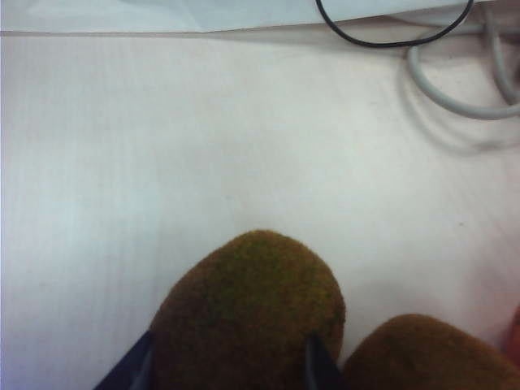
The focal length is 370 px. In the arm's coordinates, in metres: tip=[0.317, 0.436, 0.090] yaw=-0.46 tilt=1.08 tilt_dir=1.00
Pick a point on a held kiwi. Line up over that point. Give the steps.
Held kiwi: at (252, 309)
Spot straight below the gripper: (230, 337)
Offset right in the image: about 0.005 m
Offset up in the image: about 0.006 m
Image right, in the arm's axes = (cos(yaw), sin(yaw)) = (cos(-0.46), sin(-0.46)) = (0.896, -0.444)
Image up, in the arm's axes = (-sin(yaw), cos(yaw)) = (0.444, 0.896)
Move = offset right * image right + offset up * image up = 0.005 * (0.896, -0.444) + 0.006 * (0.444, 0.896) = (0.007, 0.003) m
New position = tip + move = (0.317, 0.436) + (0.007, 0.003) = (0.324, 0.439) m
Distance to move = sqrt(0.007^2 + 0.003^2) = 0.008 m
Lined up already (within 0.02 m)? 0.008 < 0.02, so yes
